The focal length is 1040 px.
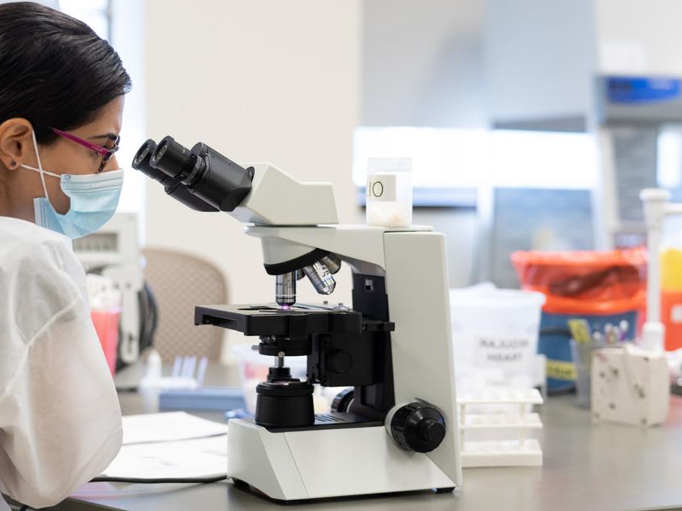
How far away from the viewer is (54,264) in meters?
1.09

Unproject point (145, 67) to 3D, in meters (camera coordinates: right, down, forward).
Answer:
(-0.71, -0.68, 3.76)

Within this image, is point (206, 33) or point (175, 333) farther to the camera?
point (206, 33)

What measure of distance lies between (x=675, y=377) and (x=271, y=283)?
1868 mm

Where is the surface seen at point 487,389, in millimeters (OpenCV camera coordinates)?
(225, 206, 1630)

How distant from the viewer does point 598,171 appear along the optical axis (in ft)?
12.8

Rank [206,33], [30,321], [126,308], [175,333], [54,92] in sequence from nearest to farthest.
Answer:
[30,321] < [54,92] < [126,308] < [175,333] < [206,33]

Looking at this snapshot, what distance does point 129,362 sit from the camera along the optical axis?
7.37ft

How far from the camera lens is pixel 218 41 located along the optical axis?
12.5 feet

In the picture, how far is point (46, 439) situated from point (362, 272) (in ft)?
1.52

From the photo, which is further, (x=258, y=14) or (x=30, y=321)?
(x=258, y=14)

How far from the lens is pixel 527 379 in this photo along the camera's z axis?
6.27ft

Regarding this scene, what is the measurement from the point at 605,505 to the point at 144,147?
0.68m

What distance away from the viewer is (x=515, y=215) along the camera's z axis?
3.97m

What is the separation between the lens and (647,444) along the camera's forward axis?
1.63 meters

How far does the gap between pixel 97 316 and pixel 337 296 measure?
0.62 m

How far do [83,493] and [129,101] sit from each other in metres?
2.92

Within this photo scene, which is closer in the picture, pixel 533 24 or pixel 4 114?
pixel 4 114

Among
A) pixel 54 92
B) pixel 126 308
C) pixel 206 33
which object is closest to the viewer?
pixel 54 92

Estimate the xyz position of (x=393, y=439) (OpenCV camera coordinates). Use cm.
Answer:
(6, 22, 127)

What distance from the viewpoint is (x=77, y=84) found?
4.18ft

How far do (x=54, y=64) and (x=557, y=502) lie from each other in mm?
794

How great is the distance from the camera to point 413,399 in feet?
4.27
